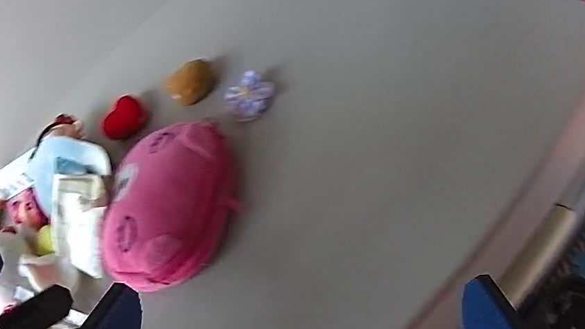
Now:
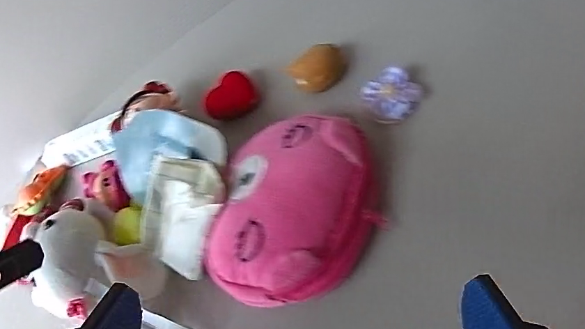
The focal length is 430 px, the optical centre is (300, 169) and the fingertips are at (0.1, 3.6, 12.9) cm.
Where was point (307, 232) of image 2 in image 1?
[168, 219]
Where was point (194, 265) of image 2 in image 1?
[96, 264]
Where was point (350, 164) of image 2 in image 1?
[205, 160]
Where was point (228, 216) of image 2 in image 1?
[111, 216]
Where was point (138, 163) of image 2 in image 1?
[47, 184]
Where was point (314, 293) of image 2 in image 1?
[187, 273]
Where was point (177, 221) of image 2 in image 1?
[76, 227]
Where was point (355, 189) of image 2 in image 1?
[210, 180]
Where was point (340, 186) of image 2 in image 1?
[197, 179]
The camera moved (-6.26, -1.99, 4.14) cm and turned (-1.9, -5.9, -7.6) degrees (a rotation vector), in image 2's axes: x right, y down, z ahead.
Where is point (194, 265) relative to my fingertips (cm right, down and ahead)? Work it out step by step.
In image 1: (96, 264)
Lens distortion: too large to triangulate
Estimated depth ≈ 27.5 cm
Right of the camera ≈ -7.0 cm
Down from the camera ≈ 6.4 cm
From the fingertips = (right, down, depth) - fingertips = (-7.0, 6.4, 27.5) - (0.1, 3.6, 12.9) = (-7.1, 2.8, 14.6) cm
Between the fingers? no
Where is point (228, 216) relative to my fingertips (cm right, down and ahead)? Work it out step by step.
In image 1: (111, 216)
Lens distortion: too large to triangulate
Estimated depth ≈ 24.9 cm
Right of the camera = (x - centre x) × depth / focal length = (228 - 300) × 24.9 / 430 = -4.2 cm
Down from the camera = (y - centre y) × depth / focal length = (216 - 169) × 24.9 / 430 = 2.7 cm
From the fingertips = (right, down, depth) - fingertips = (-4.2, 2.7, 24.9) - (0.1, 3.6, 12.9) = (-4.3, -0.9, 12.0) cm
Between the fingers? no
